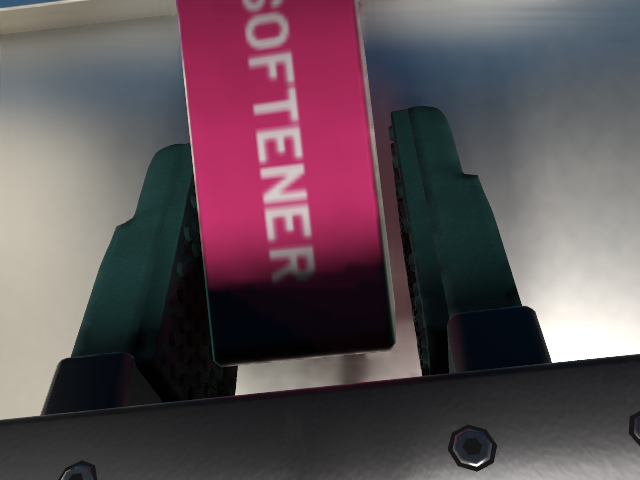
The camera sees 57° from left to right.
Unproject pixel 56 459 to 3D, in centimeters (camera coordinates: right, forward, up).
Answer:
(-3.0, 6.8, -2.5)

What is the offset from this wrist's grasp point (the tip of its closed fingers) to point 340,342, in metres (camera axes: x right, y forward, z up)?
(0.005, -0.037, -0.026)

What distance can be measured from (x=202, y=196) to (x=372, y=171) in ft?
0.092

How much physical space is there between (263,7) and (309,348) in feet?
0.184

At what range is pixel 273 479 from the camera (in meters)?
0.062

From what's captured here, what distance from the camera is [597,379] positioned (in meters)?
0.063

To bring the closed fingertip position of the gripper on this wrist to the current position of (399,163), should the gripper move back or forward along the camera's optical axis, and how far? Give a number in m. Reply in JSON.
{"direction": "back", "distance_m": 0.027}

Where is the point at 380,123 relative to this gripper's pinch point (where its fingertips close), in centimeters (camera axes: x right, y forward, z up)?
(1.9, 3.8, 2.3)

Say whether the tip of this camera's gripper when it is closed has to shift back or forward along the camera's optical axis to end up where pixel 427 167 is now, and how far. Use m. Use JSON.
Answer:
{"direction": "back", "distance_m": 0.030}

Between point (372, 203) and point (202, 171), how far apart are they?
2.8cm

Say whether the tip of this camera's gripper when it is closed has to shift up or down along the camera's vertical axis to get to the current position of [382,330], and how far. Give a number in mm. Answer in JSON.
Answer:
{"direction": "down", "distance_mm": 24}

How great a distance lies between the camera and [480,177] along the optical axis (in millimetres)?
165

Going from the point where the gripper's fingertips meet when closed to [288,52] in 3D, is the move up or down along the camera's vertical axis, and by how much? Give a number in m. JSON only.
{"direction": "up", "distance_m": 0.020}

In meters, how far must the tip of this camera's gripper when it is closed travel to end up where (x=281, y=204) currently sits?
0.036

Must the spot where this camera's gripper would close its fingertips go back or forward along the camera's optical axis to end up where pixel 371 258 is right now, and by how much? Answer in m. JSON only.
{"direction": "back", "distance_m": 0.037}

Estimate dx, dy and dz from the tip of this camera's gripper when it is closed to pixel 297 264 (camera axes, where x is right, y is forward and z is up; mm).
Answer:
(-2, -36, -14)

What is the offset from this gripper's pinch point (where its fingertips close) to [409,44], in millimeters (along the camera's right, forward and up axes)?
(28, 38, 46)

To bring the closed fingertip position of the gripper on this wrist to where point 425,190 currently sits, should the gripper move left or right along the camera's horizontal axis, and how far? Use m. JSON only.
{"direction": "right", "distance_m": 0.019}

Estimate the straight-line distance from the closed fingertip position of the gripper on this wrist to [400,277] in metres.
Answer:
0.048

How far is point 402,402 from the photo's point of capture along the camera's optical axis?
2.56 inches
